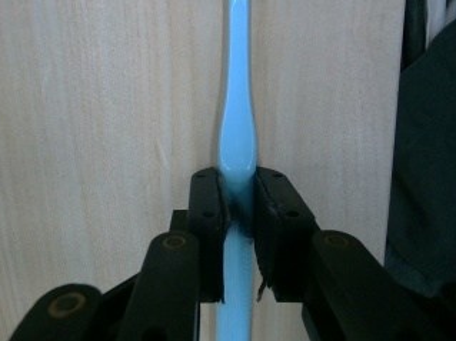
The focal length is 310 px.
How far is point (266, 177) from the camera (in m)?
0.089
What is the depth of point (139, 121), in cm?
10.5
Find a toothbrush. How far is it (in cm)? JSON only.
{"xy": [238, 130], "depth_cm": 10.3}
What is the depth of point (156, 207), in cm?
11.1
